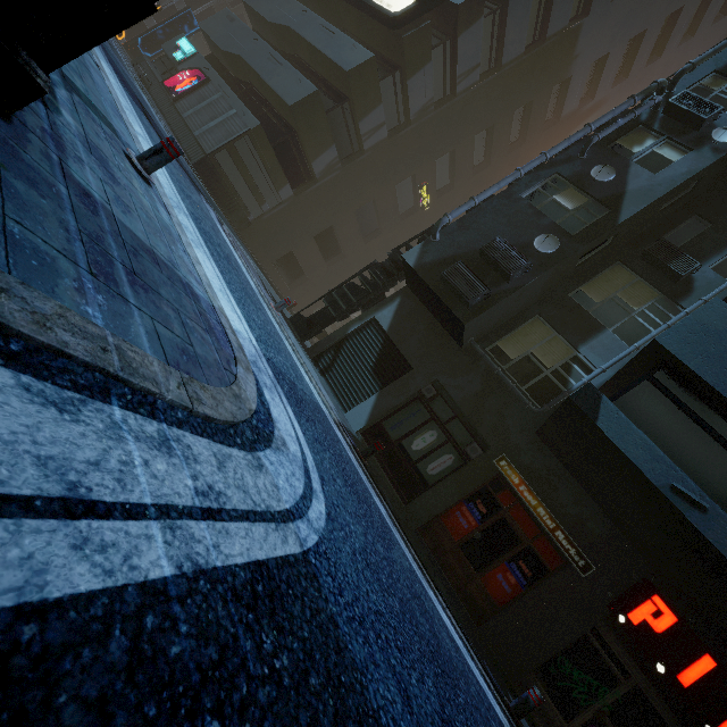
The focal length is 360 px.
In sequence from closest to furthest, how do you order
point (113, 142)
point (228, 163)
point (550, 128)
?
point (113, 142) → point (228, 163) → point (550, 128)

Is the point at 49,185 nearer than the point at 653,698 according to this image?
Yes

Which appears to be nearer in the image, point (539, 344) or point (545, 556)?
point (545, 556)

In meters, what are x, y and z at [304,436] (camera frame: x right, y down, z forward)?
(-0.69, 0.86, 4.27)

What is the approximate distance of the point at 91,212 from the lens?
2.37 meters

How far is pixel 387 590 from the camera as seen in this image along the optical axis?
357 centimetres

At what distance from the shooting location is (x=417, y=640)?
11.4 feet

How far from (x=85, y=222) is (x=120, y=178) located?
5.97 feet

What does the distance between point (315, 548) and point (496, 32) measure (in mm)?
25798

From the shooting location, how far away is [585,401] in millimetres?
6715

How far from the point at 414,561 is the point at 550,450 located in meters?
4.98

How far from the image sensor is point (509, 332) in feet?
35.3

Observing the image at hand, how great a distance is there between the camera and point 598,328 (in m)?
10.2

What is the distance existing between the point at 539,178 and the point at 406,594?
11.6m

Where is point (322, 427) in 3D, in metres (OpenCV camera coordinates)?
(-0.67, 1.03, 5.85)

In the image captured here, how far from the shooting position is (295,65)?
19.8 meters

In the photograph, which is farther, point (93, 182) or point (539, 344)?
point (539, 344)

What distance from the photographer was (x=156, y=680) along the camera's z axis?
93 centimetres

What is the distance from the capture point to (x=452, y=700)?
3.34 m

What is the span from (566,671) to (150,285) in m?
10.7

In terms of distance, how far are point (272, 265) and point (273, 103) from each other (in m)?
8.15

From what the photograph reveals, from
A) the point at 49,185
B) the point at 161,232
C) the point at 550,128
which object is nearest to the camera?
the point at 49,185

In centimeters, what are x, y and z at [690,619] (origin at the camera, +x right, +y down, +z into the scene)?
(669, 524, 744)
